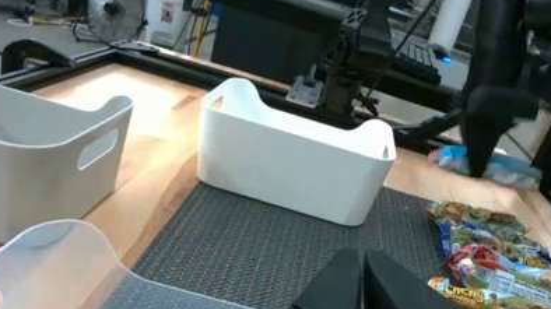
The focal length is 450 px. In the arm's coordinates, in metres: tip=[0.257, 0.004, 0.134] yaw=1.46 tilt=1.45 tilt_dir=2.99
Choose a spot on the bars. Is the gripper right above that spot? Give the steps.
Bars: pixel (505, 281)
Where the gripper would land: below the image
Offset right in the image ≈ 0.195 m
Offset up in the image ≈ 0.221 m
Image right, in the arm's axes = (cos(yaw), sin(yaw)) = (cos(1.46), sin(1.46)) = (0.111, 0.994)
Image up, in the arm's axes = (-sin(yaw), cos(yaw)) = (-0.994, 0.111)
Move = offset right * image right + offset up * image up = 0.195 * (0.111, 0.994) + 0.221 * (-0.994, 0.111) = (-0.198, 0.218) m
Target = tip + move = (0.257, 0.004) + (-0.198, 0.218) = (0.059, 0.222) m
Length of the move = sqrt((-0.198)^2 + 0.218^2) = 0.294 m
Lined up (within 0.02 m)? 0.294 >= 0.02, so no
